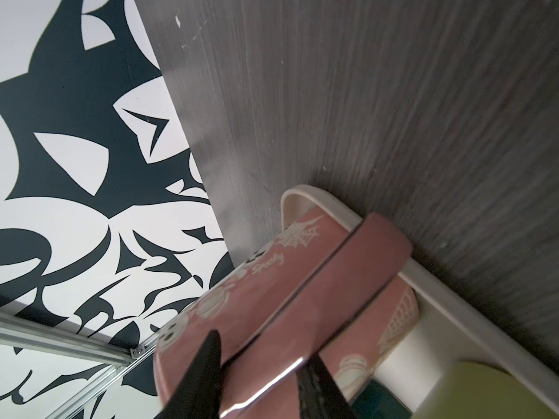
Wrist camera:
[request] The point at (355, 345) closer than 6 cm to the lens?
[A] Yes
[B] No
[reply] B
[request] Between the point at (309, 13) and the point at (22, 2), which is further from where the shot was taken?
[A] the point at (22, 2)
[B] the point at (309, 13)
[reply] A
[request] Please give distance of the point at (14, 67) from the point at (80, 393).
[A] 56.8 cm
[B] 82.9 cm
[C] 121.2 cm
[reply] B
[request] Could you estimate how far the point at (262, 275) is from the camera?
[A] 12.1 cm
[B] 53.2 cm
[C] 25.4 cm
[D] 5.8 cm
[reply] A
